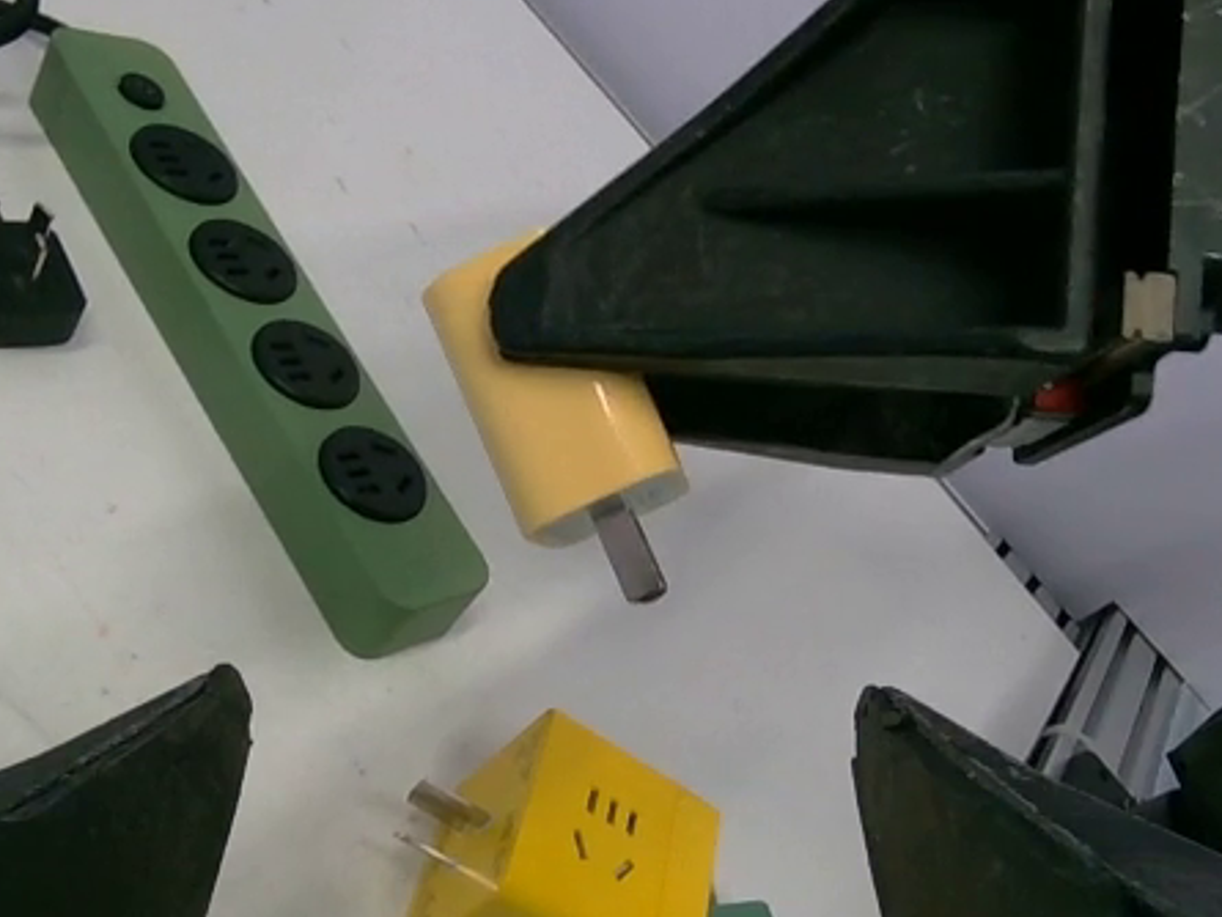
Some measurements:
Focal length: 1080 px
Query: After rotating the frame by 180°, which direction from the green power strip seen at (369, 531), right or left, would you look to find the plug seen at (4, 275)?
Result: right
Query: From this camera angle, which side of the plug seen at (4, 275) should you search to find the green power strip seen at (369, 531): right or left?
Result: right
